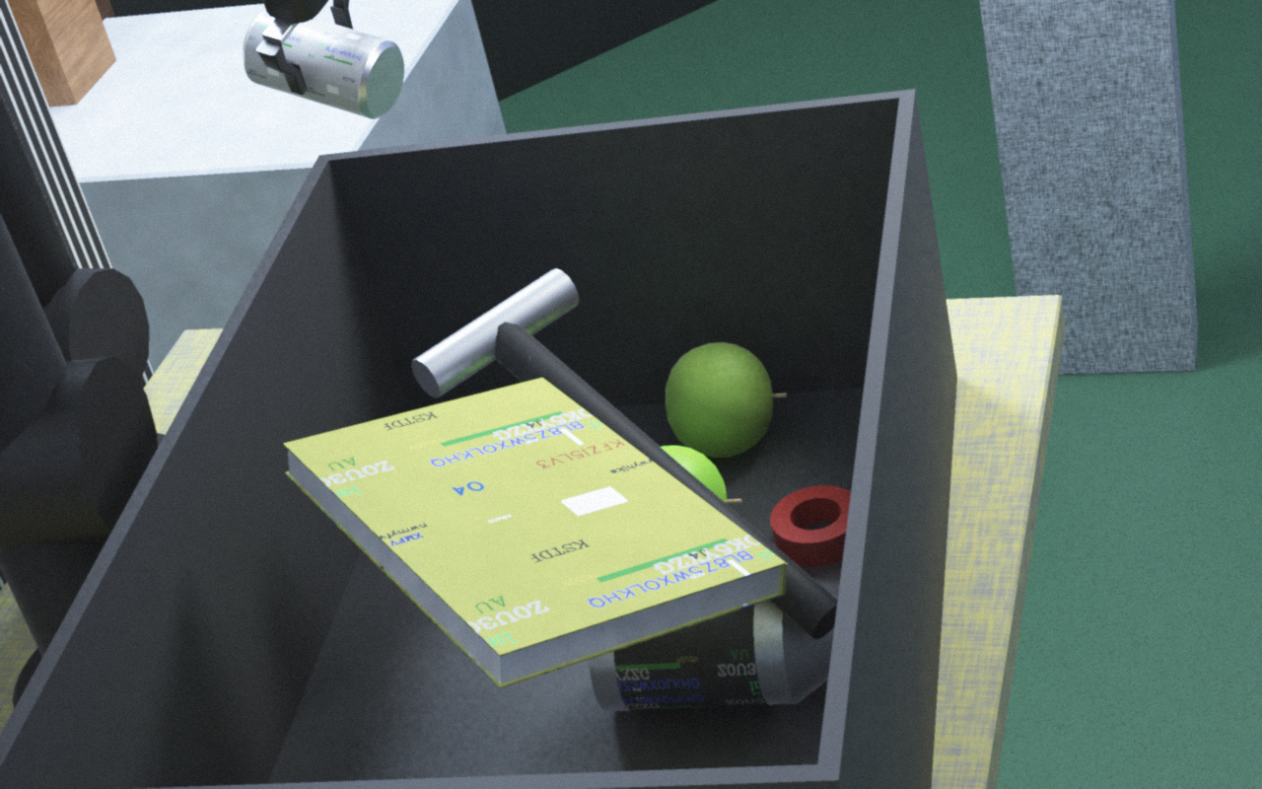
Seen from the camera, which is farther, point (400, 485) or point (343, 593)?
point (343, 593)

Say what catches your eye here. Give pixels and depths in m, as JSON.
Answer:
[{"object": "can", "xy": [332, 66], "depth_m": 1.771}]

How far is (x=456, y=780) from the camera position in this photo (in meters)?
0.932

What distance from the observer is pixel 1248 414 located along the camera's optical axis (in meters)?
2.762

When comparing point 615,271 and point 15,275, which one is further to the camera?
point 615,271

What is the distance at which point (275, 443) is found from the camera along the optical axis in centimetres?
133.4

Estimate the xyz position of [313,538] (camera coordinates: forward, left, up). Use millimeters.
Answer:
(1379, 201, -91)

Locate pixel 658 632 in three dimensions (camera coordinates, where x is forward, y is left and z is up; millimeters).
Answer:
(1077, -13, -117)

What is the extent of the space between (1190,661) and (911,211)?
128.1cm

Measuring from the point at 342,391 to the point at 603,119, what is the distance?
242.1 centimetres

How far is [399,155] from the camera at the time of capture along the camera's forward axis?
1.443 m

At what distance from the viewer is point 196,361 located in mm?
1714

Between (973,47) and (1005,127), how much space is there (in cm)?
107.9

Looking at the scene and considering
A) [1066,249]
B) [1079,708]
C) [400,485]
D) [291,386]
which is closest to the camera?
[400,485]

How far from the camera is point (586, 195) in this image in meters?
1.438

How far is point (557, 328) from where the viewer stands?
4.936 feet

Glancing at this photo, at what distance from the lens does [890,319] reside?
3.811ft

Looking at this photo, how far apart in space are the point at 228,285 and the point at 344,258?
0.903 meters
